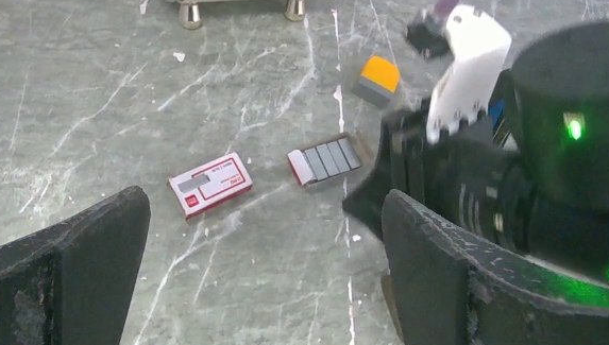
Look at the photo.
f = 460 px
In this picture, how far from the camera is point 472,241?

approximately 0.103 m

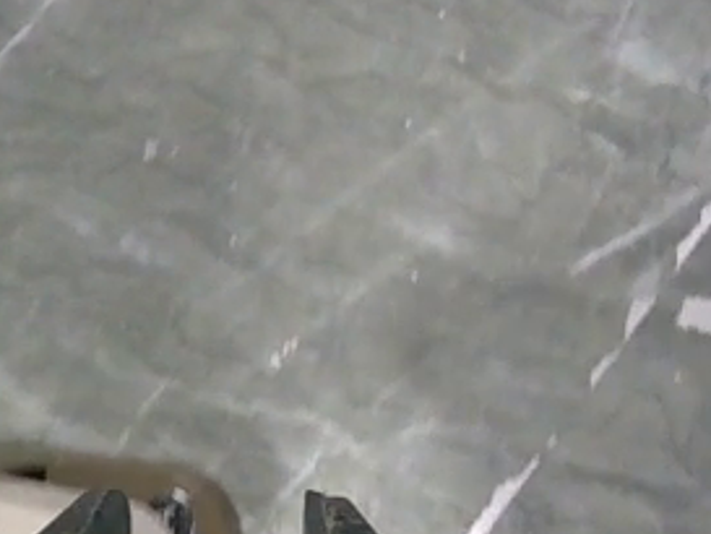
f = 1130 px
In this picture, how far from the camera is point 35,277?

approximately 0.227 m

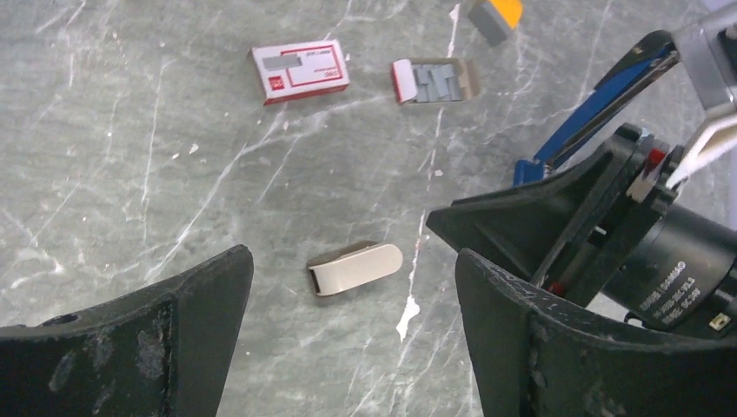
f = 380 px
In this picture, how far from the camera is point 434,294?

approximately 0.336 m

